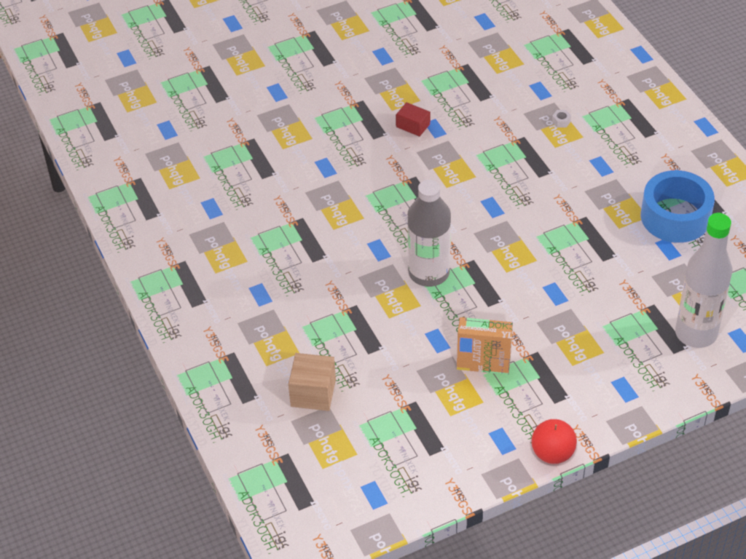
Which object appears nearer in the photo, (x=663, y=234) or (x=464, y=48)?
(x=663, y=234)

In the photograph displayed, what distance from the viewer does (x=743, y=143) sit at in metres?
3.42

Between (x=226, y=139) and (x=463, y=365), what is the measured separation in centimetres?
58.7

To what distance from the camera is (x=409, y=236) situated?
88.65 inches

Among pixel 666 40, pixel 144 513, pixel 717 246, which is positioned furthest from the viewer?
pixel 666 40

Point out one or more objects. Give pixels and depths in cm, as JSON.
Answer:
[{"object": "cube", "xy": [312, 381], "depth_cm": 213.6}, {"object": "bottle", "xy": [706, 286], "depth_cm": 212.3}]

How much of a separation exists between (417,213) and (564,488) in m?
0.85

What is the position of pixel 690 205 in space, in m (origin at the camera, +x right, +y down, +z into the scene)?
(0.481, -0.112, 2.399)

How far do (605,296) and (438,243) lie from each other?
25.9 cm

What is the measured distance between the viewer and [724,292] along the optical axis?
2.14m

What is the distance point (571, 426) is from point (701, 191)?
17.79 inches

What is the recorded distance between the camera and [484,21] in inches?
105.61

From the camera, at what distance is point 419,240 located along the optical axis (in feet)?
7.34

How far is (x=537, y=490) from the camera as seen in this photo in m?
2.09

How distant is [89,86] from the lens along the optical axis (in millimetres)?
2604

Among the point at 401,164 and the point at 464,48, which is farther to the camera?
the point at 464,48

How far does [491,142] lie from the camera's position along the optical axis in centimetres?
249.7

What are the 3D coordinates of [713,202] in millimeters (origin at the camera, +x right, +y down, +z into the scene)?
(502, -113, 2336)
